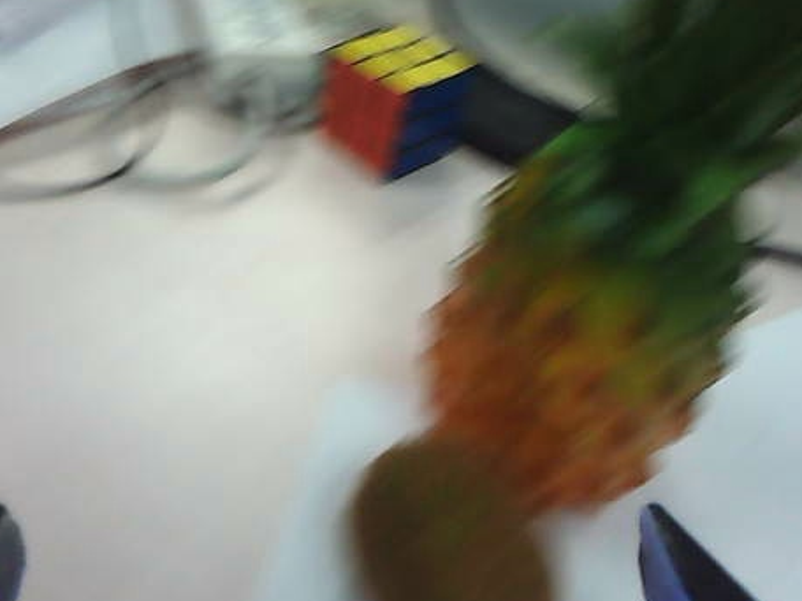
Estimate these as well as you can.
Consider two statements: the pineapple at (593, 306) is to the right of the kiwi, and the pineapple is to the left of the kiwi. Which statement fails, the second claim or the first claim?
the second claim

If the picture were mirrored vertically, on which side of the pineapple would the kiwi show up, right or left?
left

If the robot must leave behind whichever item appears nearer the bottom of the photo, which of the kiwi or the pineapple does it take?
the pineapple

